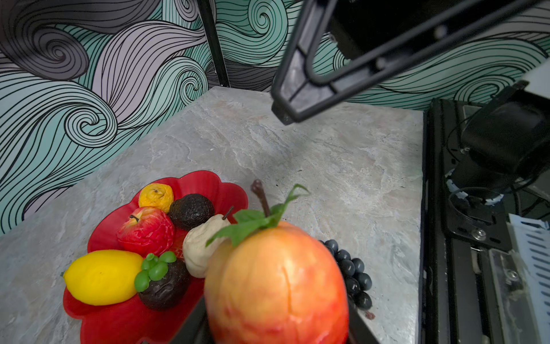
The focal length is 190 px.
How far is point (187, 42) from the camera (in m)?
0.658
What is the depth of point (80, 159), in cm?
49.1
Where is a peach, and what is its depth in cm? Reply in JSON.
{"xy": [276, 283], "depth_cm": 5.5}
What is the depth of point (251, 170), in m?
0.427
